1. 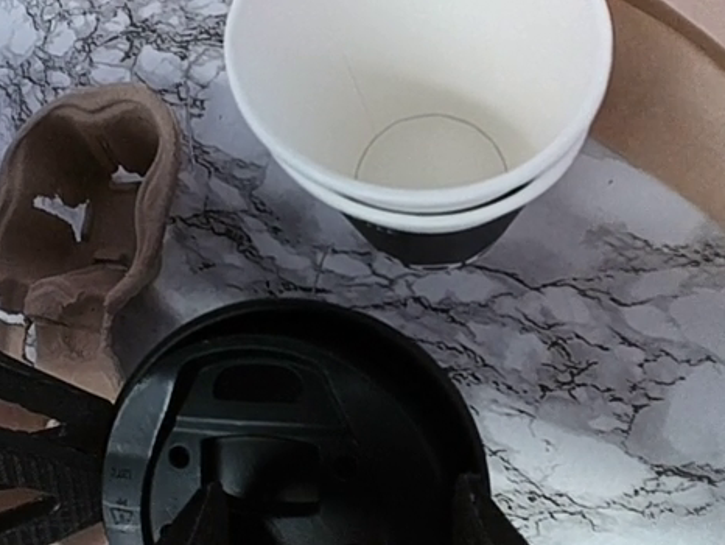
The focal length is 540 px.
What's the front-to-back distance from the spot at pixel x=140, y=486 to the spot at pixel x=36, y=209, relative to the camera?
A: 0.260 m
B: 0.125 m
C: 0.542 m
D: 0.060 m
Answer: B
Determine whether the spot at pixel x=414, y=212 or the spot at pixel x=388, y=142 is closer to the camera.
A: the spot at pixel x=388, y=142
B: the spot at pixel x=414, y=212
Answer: B
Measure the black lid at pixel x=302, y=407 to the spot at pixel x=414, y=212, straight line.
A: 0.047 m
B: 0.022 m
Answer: A
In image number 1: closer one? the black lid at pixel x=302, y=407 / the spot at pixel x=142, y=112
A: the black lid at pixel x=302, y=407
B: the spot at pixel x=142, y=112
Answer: A
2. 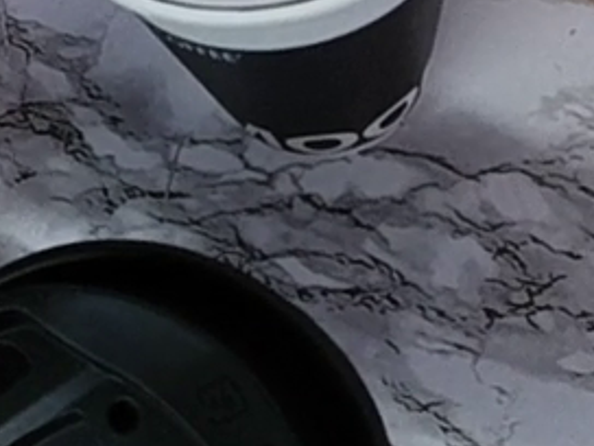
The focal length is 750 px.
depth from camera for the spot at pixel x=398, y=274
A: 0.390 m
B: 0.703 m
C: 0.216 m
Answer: C
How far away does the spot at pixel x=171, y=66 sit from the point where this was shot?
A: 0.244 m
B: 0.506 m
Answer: A
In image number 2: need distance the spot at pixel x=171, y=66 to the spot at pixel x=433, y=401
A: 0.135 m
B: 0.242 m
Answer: A
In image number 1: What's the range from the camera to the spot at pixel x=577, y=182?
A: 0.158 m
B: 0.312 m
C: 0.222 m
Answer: C
